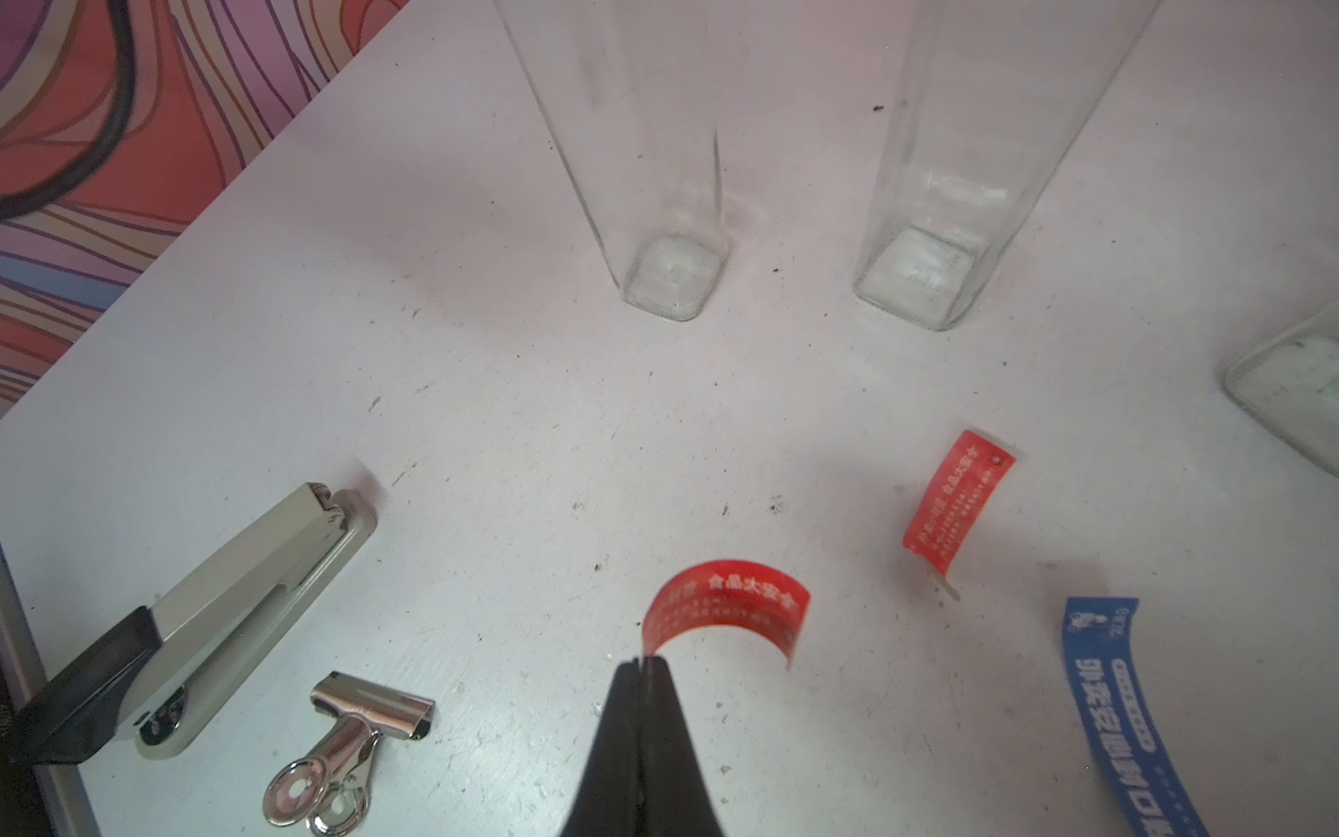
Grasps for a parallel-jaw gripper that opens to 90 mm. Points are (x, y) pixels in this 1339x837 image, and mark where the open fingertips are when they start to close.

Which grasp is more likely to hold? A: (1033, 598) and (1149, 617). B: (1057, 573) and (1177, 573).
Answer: A

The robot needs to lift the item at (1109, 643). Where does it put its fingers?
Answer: [[995, 617], [1197, 624]]

